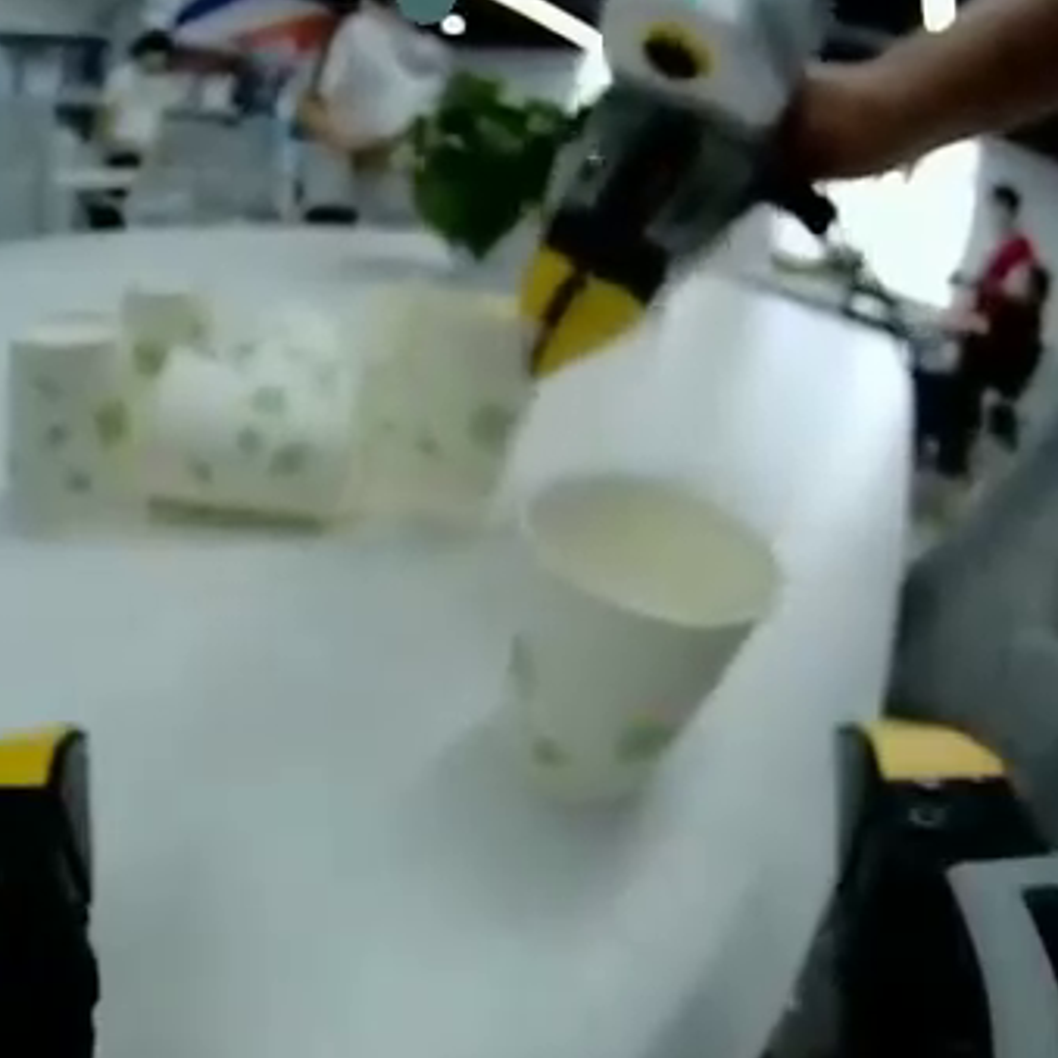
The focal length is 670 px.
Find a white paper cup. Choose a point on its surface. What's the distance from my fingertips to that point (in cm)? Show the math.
Where the fingertips would meet: pixel (427, 707), depth ≈ 12.4 cm
White paper cup: pixel (248, 435), depth ≈ 26.3 cm
Forward = object depth - fingertip depth = 26.3 - 12.4 = 13.9 cm
Right of the fingertips ≈ -7.5 cm
Down from the fingertips ≈ -5.7 cm
Total distance = √(forward² + right² + down²) = √(13.9² + (-7.5)² + (-5.7)²) = 16.8 cm
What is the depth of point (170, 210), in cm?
251.4
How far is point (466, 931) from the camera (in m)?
0.134
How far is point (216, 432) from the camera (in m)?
0.260
